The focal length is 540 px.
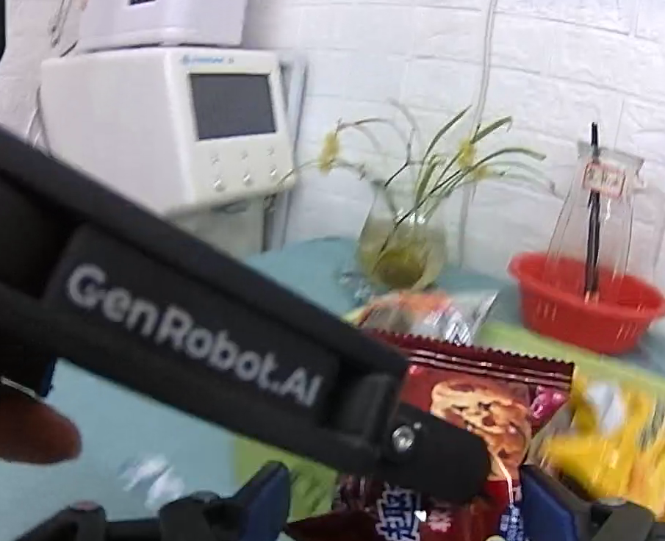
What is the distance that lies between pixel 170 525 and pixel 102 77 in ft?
2.73

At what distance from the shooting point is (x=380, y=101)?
78.1 cm

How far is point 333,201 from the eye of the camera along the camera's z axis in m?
0.86

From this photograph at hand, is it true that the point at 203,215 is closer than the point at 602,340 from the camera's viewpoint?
No

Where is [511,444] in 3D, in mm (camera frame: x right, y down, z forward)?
(42, 41, 121)

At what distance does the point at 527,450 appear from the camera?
12.1cm

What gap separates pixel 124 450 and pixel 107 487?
0.04m

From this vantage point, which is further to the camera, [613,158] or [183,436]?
[613,158]

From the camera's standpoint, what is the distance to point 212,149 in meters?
0.73

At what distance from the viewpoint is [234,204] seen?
2.674 ft

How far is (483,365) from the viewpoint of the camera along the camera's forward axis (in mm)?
140

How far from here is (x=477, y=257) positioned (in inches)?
29.32

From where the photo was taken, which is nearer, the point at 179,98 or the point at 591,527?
the point at 591,527

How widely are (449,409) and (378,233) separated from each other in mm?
541

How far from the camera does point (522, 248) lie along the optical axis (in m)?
0.70

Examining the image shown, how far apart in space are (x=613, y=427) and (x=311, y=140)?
71.8cm

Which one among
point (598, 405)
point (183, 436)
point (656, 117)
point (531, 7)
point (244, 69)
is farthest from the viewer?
point (244, 69)

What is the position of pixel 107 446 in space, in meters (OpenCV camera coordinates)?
(-0.155, 0.113, 0.334)

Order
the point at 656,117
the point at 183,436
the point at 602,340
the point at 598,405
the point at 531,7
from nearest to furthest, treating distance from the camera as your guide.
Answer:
the point at 598,405, the point at 183,436, the point at 602,340, the point at 656,117, the point at 531,7

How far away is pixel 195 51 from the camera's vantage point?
701 millimetres

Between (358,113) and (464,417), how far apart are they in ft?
2.40

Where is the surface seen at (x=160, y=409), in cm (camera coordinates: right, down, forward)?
(-12.9, 9.9, 38.1)

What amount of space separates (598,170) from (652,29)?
0.22 m
